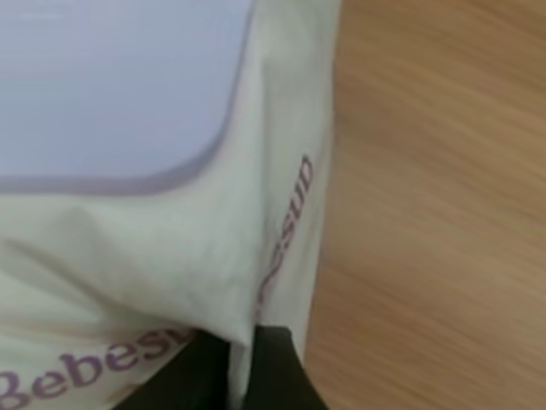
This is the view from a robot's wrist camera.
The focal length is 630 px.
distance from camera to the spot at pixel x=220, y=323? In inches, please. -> 4.0
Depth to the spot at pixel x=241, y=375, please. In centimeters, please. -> 10.1
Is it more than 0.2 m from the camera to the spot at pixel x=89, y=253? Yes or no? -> No.
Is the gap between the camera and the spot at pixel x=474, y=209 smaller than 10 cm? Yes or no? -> No.
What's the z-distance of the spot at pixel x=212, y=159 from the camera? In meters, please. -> 0.107
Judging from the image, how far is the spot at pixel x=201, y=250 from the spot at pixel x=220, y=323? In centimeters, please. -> 1.2
